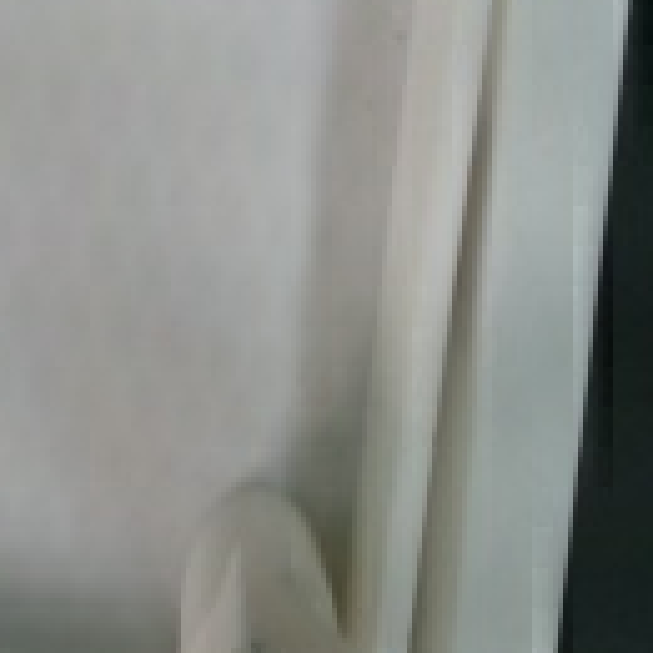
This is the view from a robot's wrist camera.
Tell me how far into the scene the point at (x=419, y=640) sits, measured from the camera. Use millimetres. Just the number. 155
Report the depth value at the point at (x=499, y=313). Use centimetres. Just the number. 14.8
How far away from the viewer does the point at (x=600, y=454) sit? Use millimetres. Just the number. 188
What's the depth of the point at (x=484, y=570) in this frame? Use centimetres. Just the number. 15.5
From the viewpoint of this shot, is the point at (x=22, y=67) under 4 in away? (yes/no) no
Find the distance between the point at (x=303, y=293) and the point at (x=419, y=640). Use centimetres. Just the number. 4.6
